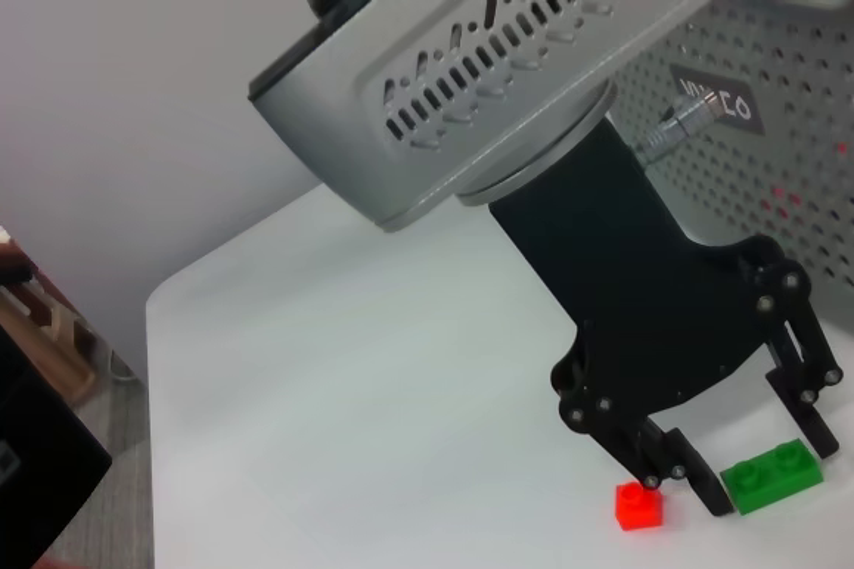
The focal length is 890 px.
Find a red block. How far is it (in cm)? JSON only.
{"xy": [639, 507], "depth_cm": 33.7}
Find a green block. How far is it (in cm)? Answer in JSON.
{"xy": [775, 473], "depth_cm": 32.3}
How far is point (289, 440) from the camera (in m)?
0.493
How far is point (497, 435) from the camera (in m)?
0.417
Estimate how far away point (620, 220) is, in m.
0.255
